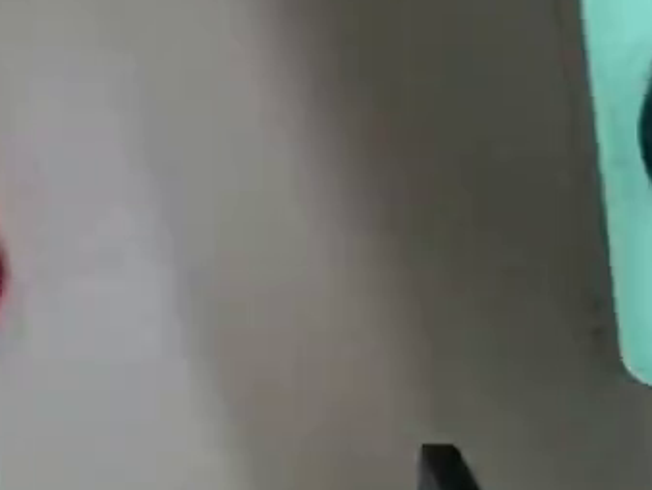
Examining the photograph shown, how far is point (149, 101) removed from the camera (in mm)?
461

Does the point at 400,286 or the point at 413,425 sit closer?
the point at 400,286

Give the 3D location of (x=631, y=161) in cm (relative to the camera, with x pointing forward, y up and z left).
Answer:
(52.8, 5.8, -20.6)

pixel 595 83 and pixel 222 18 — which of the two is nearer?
pixel 222 18

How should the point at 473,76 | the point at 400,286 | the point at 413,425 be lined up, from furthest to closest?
1. the point at 413,425
2. the point at 400,286
3. the point at 473,76

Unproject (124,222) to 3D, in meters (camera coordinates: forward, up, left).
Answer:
(0.484, 0.015, 0.133)

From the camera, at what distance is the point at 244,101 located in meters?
0.47

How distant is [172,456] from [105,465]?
0.05m

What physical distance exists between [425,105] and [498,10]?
7.4cm

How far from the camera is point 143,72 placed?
1.491 ft

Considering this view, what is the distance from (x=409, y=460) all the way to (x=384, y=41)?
0.31 m

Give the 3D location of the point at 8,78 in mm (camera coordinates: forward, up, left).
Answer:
(441, 103, 196)

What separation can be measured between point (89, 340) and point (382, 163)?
234 millimetres

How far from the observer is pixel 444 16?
476mm

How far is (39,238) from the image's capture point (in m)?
0.48

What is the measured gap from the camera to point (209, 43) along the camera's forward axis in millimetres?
455

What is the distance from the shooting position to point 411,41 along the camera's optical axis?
477 millimetres

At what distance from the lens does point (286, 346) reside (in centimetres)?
53.2

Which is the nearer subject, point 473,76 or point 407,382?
point 473,76

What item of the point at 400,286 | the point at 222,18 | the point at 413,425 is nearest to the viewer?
the point at 222,18

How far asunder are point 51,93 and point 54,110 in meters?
0.01

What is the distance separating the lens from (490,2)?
0.48 m

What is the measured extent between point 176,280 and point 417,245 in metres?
0.17
